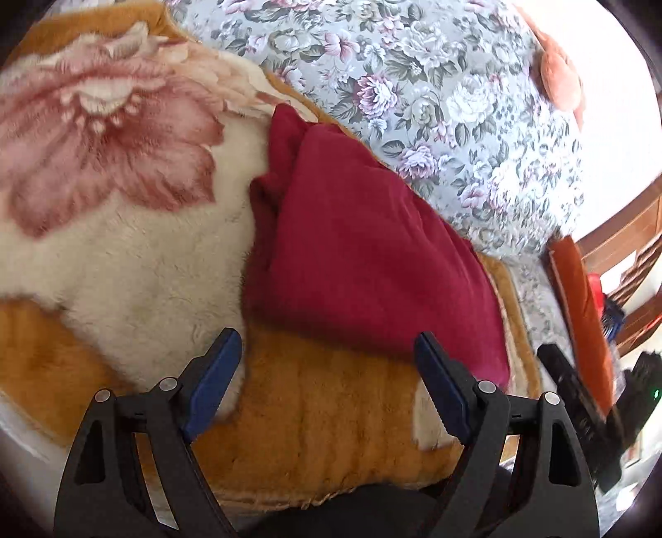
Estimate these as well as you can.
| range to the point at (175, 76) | 16.4 centimeters |
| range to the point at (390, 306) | 17.3 centimeters |
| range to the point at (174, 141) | 12.8 centimeters |
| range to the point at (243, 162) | 16.9 centimeters |
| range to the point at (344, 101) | 36.1 centimeters |
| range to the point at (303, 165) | 18.3 centimeters |
